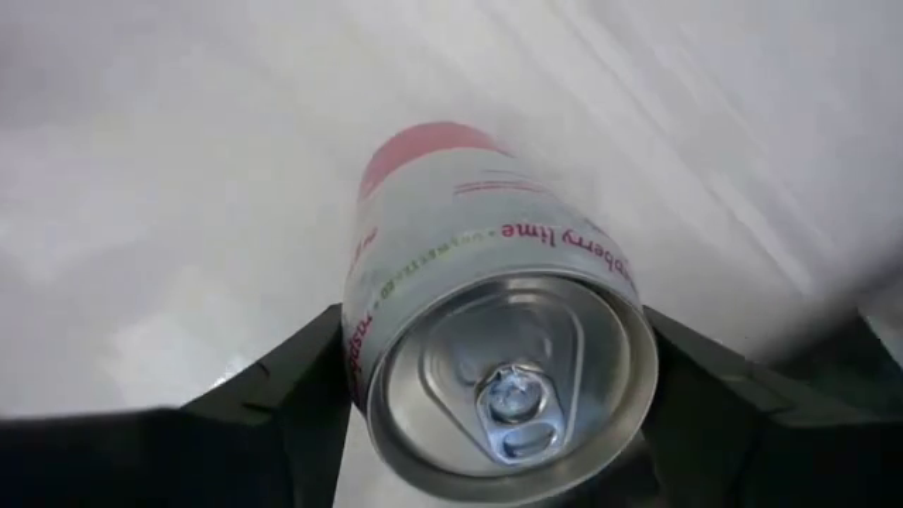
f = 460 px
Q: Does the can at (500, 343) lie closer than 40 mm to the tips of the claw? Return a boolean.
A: true
